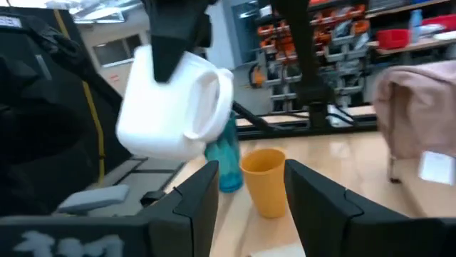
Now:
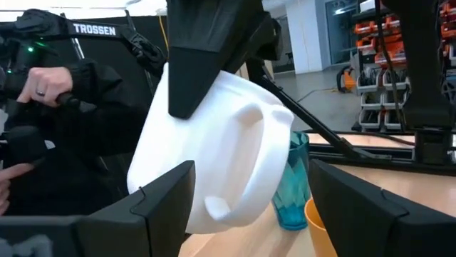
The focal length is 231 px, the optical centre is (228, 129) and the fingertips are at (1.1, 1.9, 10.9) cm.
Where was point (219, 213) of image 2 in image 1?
[195, 136]
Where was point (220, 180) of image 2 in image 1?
[191, 121]
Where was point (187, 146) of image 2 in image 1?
[167, 101]
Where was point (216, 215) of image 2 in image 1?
[193, 137]
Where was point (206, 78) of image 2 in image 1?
[177, 56]
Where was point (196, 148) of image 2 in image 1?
[173, 102]
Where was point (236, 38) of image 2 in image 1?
[194, 31]
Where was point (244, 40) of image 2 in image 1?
[197, 32]
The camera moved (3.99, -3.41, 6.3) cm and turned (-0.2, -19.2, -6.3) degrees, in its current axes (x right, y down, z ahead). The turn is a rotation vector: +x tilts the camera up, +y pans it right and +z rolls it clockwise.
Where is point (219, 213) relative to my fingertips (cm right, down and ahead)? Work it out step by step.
Match in image 1: (195, 136)
Lens distortion: small
With the camera's turn undone = (195, 136) rotated by (0.2, 19.2, 6.3) degrees = (272, 136)
Shift in y = 136 - 213 = -77 px
Pixels from centre = 136 - 129 = 7 px
Depth = (focal length · move down - pixels from centre · move ahead) / shift = (231 · (-3.41) - 7 · 6.3) / (-77) = (-787.71 - 44.1) / (-77) = -831.81 / (-77) = 10.8 cm
Right of the camera = (x - centre x) · depth / focal length = (219 - 228) · 10.8 / 231 = -0.4 cm
Down from the camera = (y - centre y) · depth / focal length = (213 - 129) · 10.8 / 231 = 3.9 cm
Offset = (right, down, depth) - fingertips = (-0.4, 3.9, 10.8) - (1.1, 1.9, 10.9) = (-1.5, 2.0, -0.1) cm
Between the fingers? no
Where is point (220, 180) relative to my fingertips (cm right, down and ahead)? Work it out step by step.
Match in image 1: (191, 121)
Lens distortion: small
With the camera's turn undone = (191, 121) rotated by (0.2, 19.2, 6.3) degrees = (270, 120)
Shift in y = 120 - 180 = -60 px
Pixels from centre = 120 - 129 = -9 px
Depth = (focal length · move down - pixels from centre · move ahead) / shift = (231 · (-3.41) - (-9) · 6.3) / (-60) = (-787.71 - (-56.7)) / (-60) = -731.01 / (-60) = 12.2 cm
Right of the camera = (x - centre x) · depth / focal length = (220 - 228) · 12.2 / 231 = -0.4 cm
Down from the camera = (y - centre y) · depth / focal length = (180 - 129) · 12.2 / 231 = 2.7 cm
Offset = (right, down, depth) - fingertips = (-0.4, 2.7, 12.2) - (1.1, 1.9, 10.9) = (-1.5, 0.8, 1.3) cm
Between the fingers? maybe
